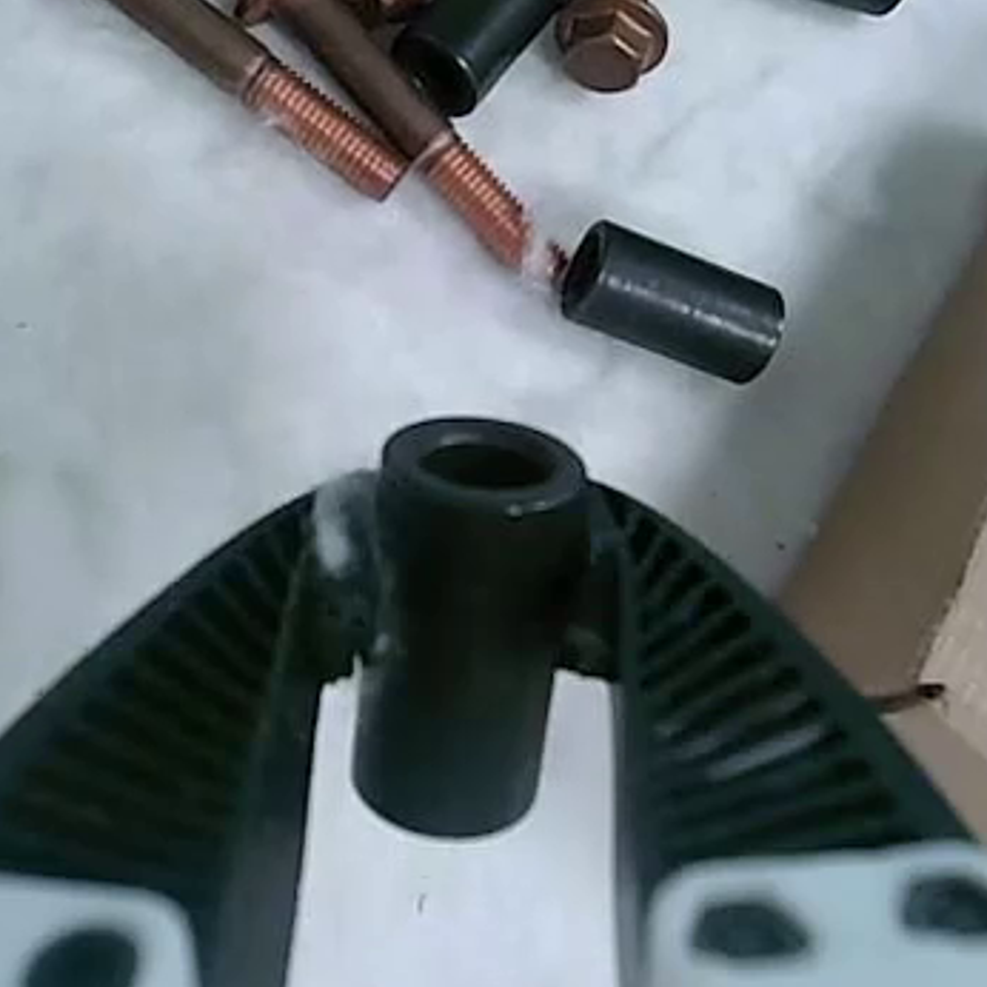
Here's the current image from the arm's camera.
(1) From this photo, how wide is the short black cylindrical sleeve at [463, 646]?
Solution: About 0.7 in.
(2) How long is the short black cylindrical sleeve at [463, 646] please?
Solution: About 1.6 in.
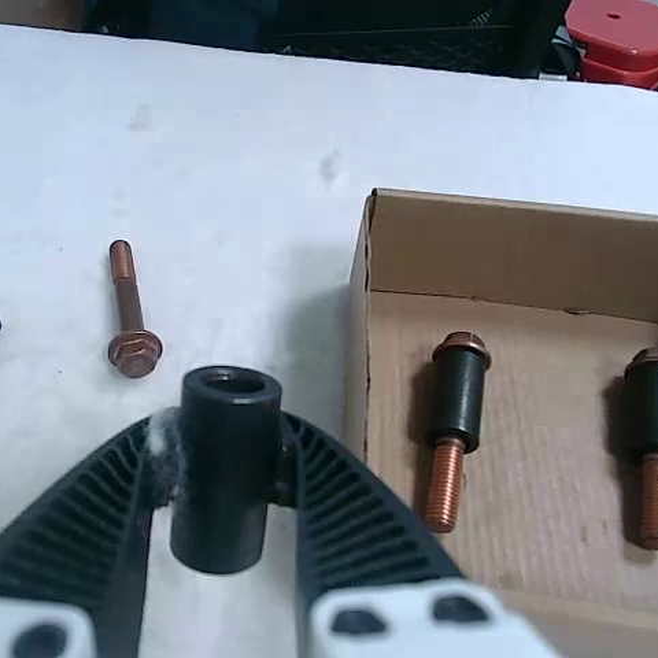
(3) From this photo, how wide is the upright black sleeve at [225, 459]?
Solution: About 0.8 in.
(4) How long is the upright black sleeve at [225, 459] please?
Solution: About 1.6 in.
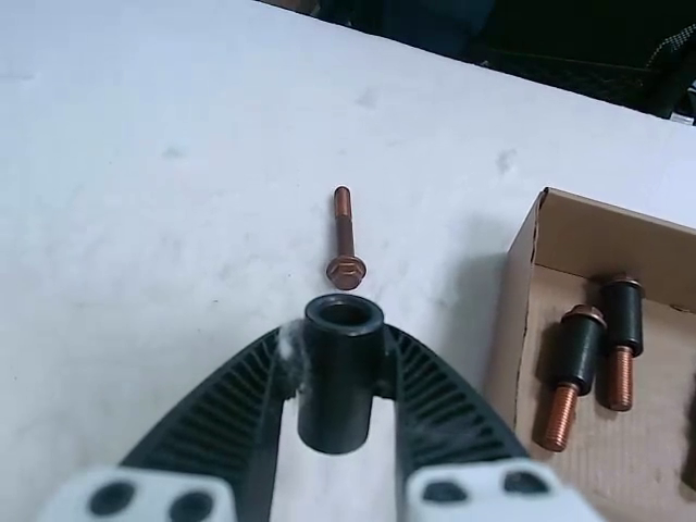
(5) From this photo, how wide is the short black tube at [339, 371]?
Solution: About 0.7 in.
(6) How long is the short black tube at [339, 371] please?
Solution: About 1.6 in.
